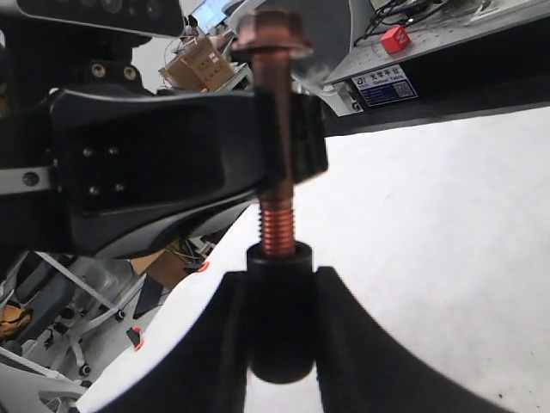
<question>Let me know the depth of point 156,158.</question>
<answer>about 4.7 in</answer>
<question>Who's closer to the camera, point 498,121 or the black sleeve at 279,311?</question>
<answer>the black sleeve at 279,311</answer>
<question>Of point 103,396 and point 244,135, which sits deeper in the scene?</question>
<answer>point 103,396</answer>
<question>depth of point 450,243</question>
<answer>about 16.3 in</answer>
